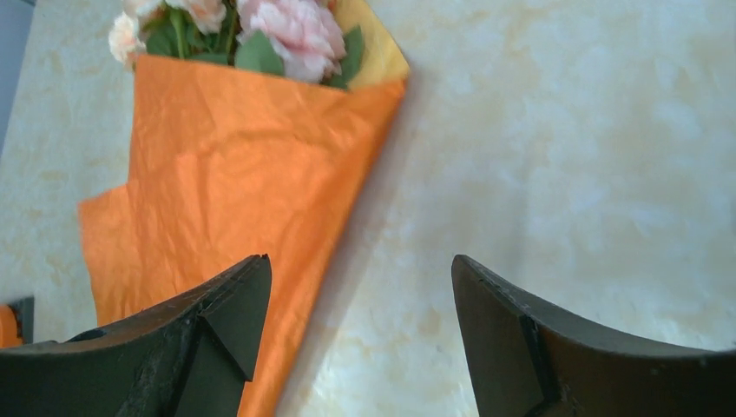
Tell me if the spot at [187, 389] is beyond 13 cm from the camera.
no
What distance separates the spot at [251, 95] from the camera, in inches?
10.3 in
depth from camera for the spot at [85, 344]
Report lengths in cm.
6.3 cm
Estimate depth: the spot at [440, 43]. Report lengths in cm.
27.8 cm
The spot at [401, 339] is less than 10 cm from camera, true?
no
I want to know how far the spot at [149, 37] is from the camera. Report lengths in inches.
12.3 in
